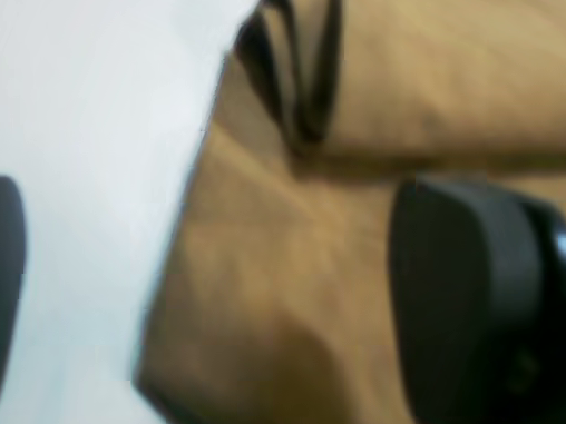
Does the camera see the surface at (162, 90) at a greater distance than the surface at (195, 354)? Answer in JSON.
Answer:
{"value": true}
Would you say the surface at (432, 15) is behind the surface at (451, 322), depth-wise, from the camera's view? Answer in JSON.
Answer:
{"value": true}
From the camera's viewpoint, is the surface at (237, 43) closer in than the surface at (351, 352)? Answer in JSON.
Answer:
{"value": false}
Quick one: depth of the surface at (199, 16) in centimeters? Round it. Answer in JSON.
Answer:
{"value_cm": 18}
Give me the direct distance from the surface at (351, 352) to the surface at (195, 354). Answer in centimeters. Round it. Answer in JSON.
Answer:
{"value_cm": 4}
